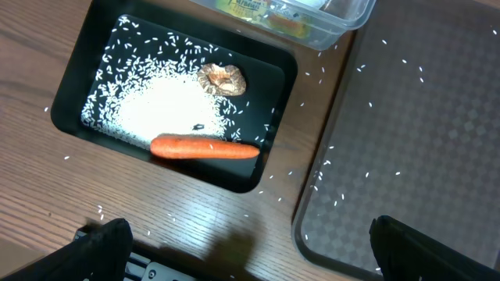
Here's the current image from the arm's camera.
Before grasping, in my camera's picture, do I need to go up or down to point straight at the black tray located at [266, 63]? up
L/R offset to the black tray located at [266, 63] from the tips? right: 20 millimeters
In this wrist-cam shot, is the carrot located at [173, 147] on the left or the right side of the fingers? left
How far forward is the black tray located at [266, 63], measured from the fingertips along where the gripper points? 291 millimeters
how far in front of the tool tip is the carrot, along the approach 212 millimeters
